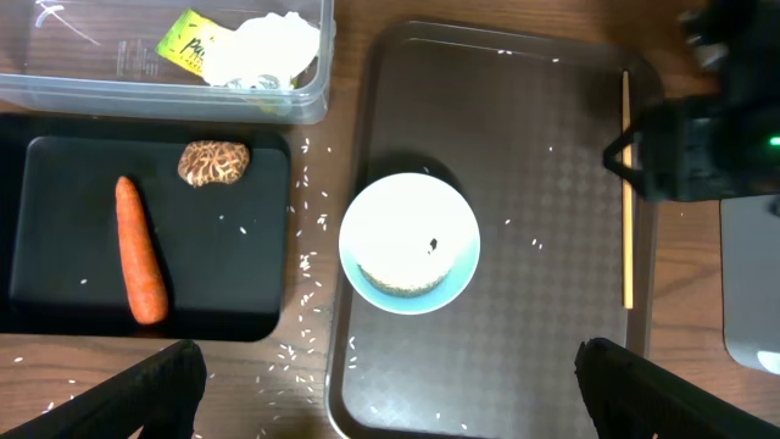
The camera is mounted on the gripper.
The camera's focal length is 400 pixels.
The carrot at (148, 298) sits 34 centimeters from the camera.
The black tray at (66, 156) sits 37 centimeters from the camera.
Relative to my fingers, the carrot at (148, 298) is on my left.
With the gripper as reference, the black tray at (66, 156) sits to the left.
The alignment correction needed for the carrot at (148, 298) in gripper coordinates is 21 centimeters left and 14 centimeters down.
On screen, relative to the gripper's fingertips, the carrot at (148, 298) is higher.
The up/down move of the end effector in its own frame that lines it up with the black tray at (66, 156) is 4 centimeters down.
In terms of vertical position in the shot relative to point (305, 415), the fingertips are further up.
